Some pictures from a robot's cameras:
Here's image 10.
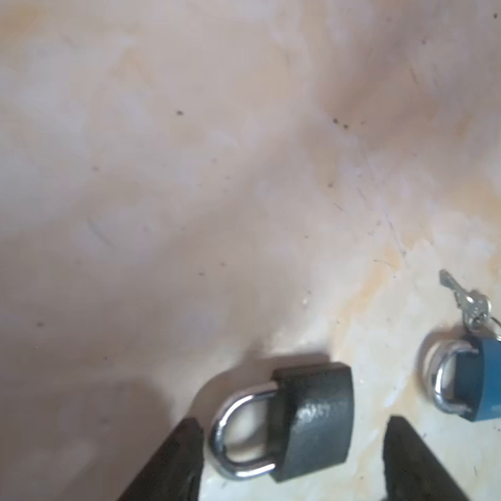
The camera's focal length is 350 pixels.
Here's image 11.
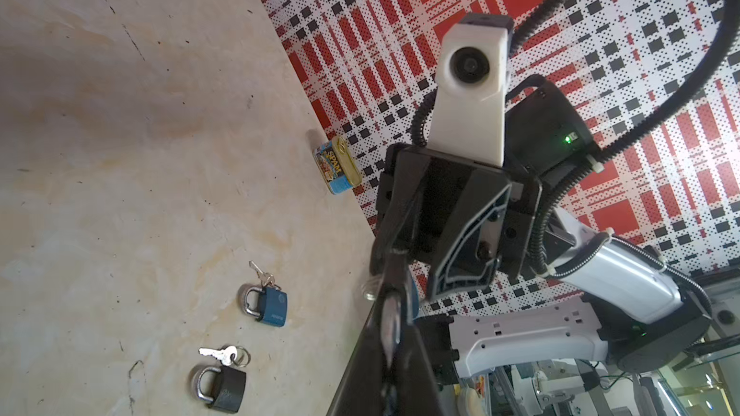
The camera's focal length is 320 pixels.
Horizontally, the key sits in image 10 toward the right.
